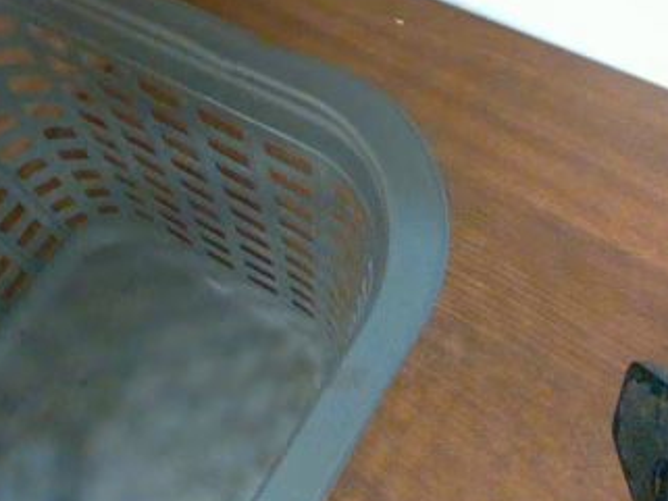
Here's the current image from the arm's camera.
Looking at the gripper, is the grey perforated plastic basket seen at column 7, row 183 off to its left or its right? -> left
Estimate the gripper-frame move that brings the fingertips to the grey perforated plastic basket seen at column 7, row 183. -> left 186 mm / down 132 mm / forward 319 mm
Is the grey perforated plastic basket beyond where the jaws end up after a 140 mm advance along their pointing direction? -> yes
